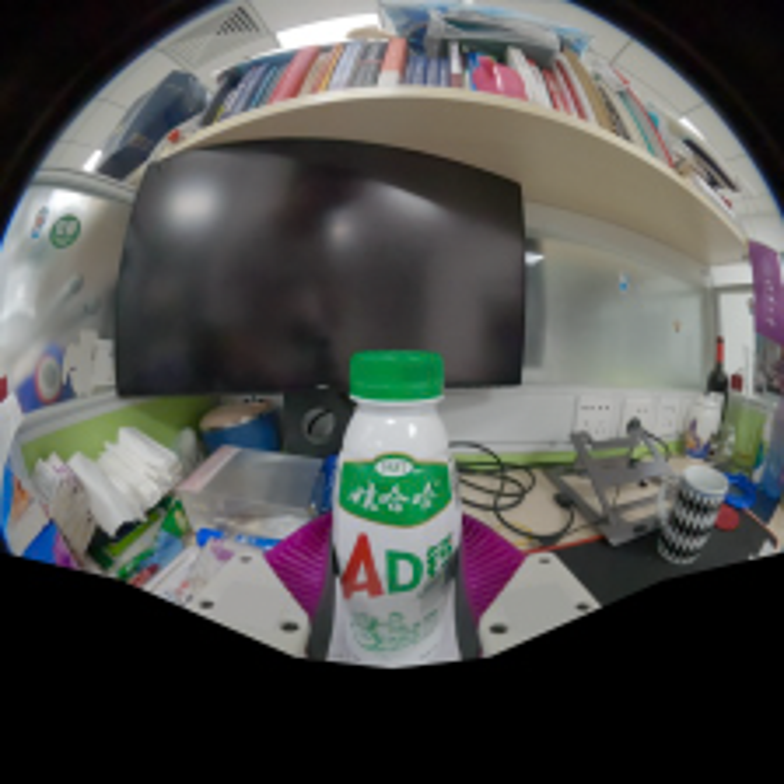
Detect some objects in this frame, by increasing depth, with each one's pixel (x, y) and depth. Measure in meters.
- clear plastic box: [239, 491], 0.291 m
- black monitor: [260, 264], 0.296 m
- black speaker: [316, 421], 0.474 m

